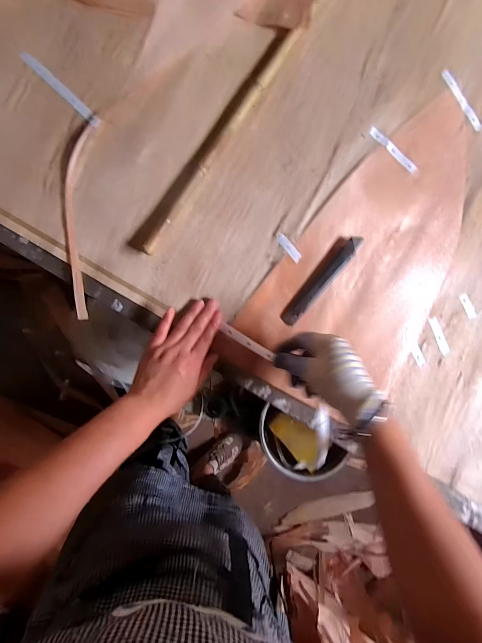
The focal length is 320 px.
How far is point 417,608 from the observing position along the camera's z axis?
0.279 meters

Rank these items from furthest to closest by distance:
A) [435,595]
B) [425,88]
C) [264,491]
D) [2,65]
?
[264,491] > [425,88] > [2,65] > [435,595]

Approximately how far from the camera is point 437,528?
27.7cm

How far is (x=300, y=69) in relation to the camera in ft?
1.517

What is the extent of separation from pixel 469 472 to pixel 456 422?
0.240 feet

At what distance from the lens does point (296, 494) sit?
1242 millimetres

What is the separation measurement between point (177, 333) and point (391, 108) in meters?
0.457

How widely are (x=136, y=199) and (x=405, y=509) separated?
47.3 centimetres

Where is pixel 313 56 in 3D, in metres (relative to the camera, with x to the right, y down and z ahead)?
(0.106, -0.387, 0.464)

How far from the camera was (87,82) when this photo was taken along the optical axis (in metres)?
0.444

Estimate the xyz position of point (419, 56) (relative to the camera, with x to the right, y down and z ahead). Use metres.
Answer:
(0.273, -0.405, 0.486)

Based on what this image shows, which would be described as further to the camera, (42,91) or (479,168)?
(479,168)

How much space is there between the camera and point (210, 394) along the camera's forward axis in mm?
624

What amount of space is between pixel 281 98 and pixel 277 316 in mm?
314

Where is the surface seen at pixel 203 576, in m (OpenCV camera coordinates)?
(-0.044, 0.303, 0.379)

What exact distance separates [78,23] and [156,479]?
0.748m

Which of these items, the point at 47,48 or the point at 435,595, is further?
the point at 47,48

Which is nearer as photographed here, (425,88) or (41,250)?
(41,250)

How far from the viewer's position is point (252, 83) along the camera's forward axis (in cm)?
45.2

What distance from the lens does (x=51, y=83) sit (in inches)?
17.28

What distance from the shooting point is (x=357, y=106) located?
0.471m

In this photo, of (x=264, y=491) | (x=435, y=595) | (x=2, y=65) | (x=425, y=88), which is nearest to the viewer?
(x=435, y=595)

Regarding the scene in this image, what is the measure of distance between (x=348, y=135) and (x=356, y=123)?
0.91 inches
